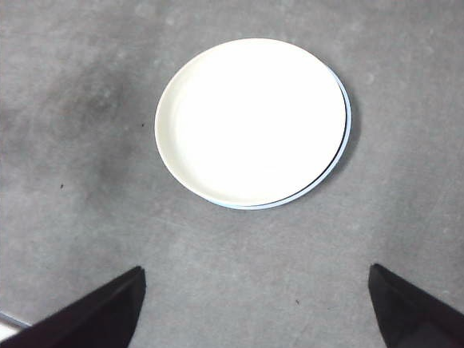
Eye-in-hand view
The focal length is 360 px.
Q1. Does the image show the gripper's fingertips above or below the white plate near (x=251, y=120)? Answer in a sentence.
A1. The gripper's fingertips appear below the white plate near (x=251, y=120) in the image.

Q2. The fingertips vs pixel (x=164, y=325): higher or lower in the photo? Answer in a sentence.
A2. In the photo, the fingertips appear higher than pixel (x=164, y=325).

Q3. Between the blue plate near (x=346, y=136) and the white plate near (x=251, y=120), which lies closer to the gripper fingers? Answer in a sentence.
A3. Among the blue plate near (x=346, y=136) and the white plate near (x=251, y=120), the end effector's fingertips are closer to the blue plate.

